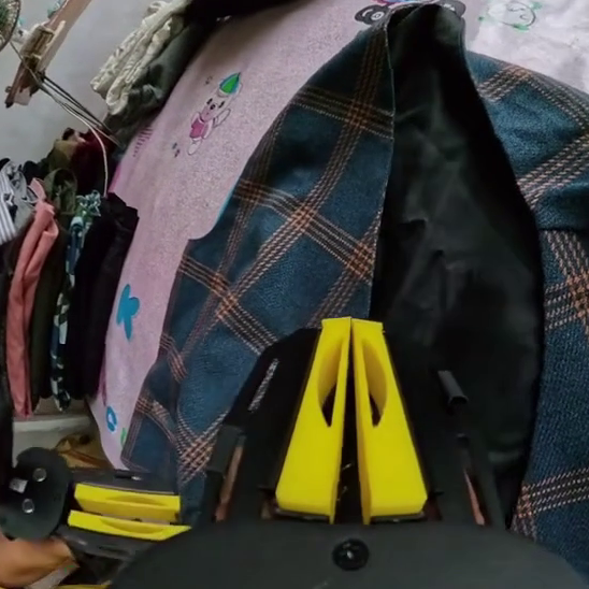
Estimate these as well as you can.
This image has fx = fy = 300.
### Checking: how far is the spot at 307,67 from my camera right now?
The camera is 0.323 meters from the spot at 307,67.

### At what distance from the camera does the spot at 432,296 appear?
The depth is 0.182 meters.

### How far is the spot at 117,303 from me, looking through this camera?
Estimated at 0.553 meters.

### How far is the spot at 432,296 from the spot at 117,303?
That's roughly 0.579 meters.

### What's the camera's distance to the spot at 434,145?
0.197 meters, roughly.

